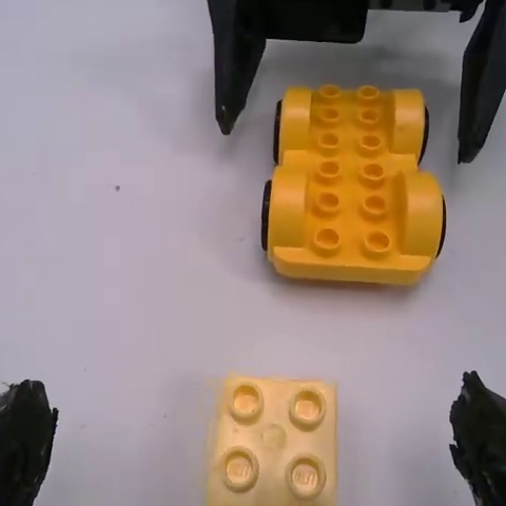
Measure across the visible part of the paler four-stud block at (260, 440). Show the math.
Actual span ≈ 3.2 cm
Edges: (211, 440), (336, 440)
Apparent span = 336 - 211 = 125 px
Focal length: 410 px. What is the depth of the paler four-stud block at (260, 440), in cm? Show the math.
Depth = focal length · actual span / apparent span = 410 · 3.2 / 125 = 10.5 cm
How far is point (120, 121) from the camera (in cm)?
21.4
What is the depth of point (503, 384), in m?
0.128
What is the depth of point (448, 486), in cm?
11.4
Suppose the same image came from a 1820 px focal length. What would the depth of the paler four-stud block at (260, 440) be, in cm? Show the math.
Depth = focal length · actual span / apparent span = 1820 · 3.2 / 125 = 46.6 cm
